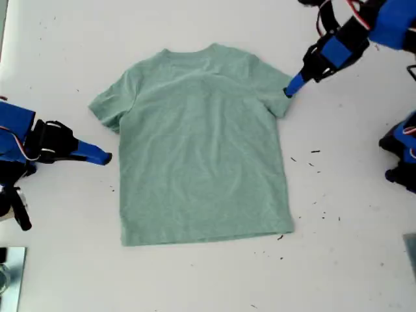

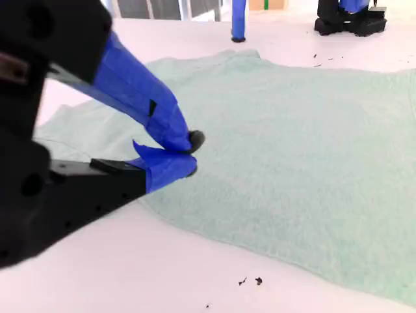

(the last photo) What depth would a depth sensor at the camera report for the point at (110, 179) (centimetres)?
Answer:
9.7 cm
